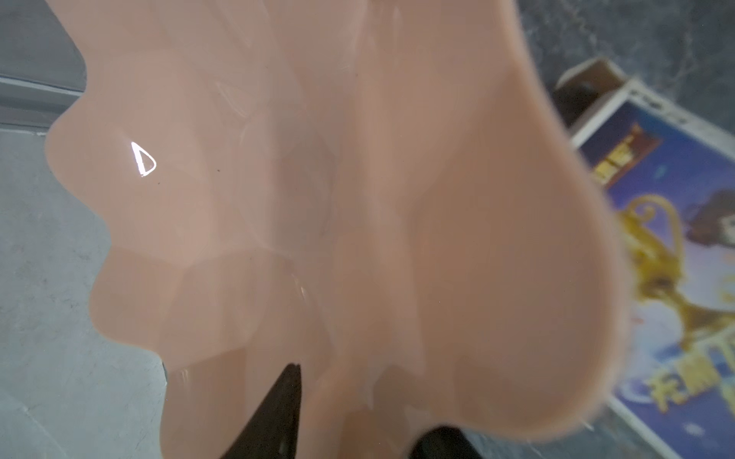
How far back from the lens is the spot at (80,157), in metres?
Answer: About 0.149 m.
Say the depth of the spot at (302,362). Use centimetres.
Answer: About 14.4 cm.
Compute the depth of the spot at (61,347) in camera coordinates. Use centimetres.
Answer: About 26.3 cm.
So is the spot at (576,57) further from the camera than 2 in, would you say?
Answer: Yes.
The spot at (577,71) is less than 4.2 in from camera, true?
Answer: Yes.
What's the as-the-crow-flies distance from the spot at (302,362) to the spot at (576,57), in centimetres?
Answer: About 16.4 cm.
